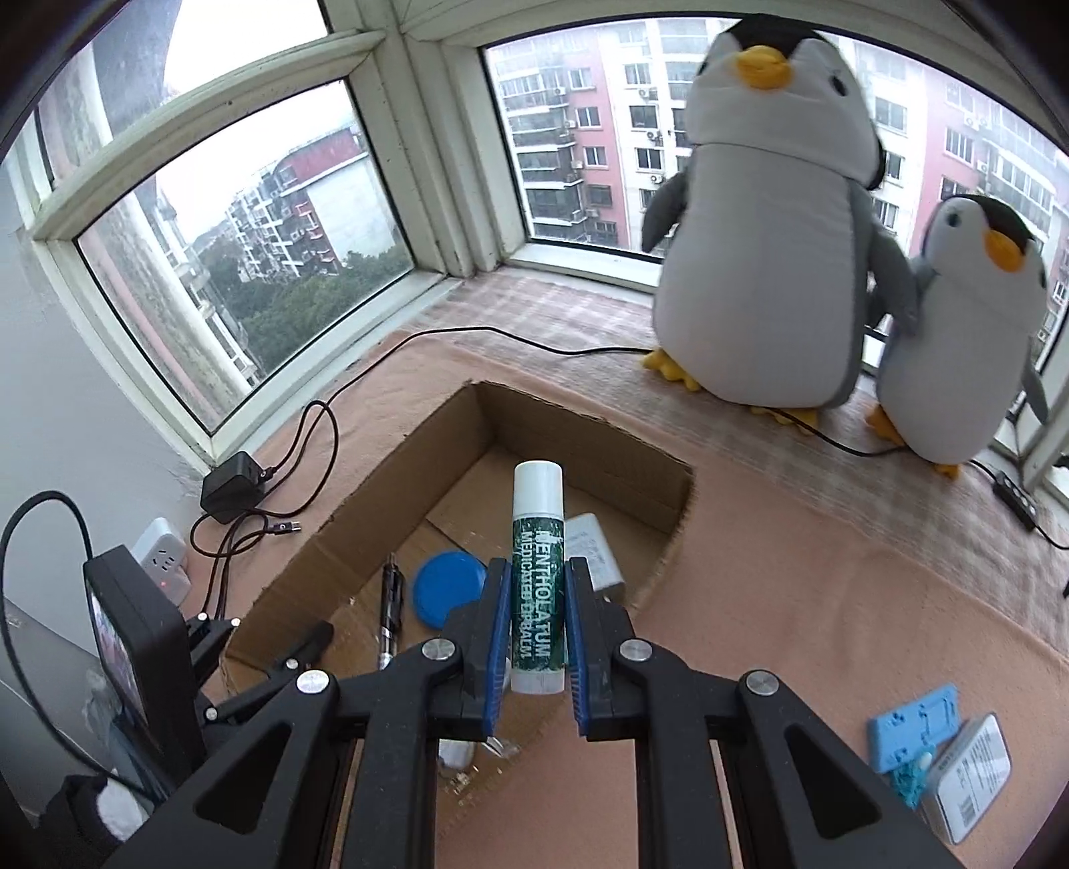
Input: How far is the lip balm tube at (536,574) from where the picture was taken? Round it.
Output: around 11 cm
